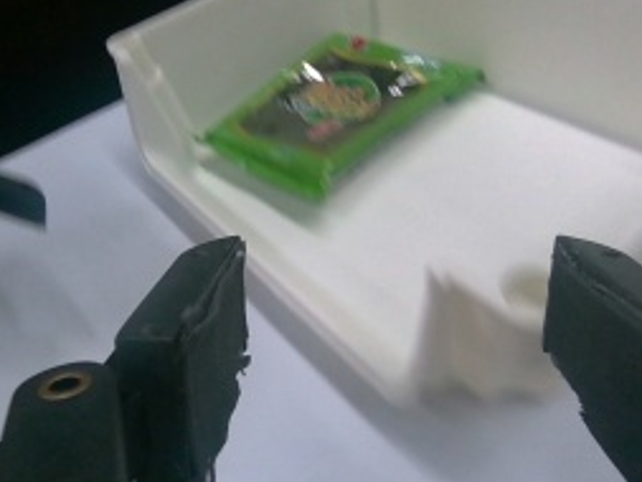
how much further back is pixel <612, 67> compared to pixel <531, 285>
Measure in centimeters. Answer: Roughly 13.2 cm farther from the camera.
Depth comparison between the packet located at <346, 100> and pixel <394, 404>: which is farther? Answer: I'd go with the packet located at <346, 100>.
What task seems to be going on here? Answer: A gripper seems to be either about to pick up an item from a white tray or to have just placed it there.
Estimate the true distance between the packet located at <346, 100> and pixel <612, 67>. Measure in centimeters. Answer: About 14.6 cm apart.
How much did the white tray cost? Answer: The photo doesn't show what the tray cost, so I can't tell.
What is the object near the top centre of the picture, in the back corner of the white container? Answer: It is a shiny green packet with a dark panel and a picture on the front.
